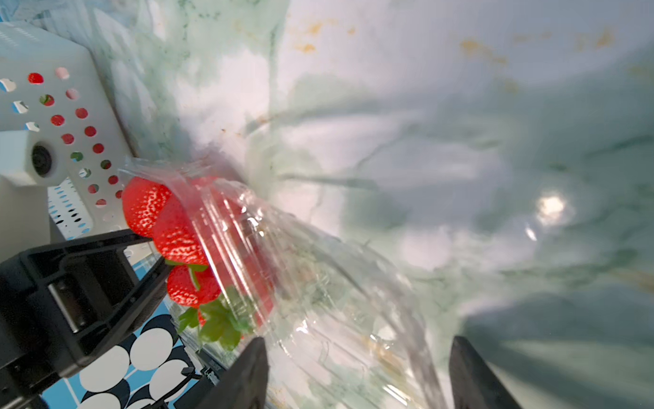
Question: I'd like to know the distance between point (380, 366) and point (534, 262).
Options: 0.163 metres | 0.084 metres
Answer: 0.084 metres

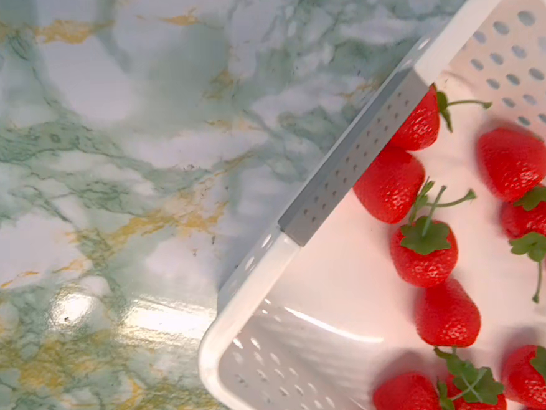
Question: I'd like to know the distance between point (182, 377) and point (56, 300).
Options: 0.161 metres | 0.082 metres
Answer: 0.082 metres

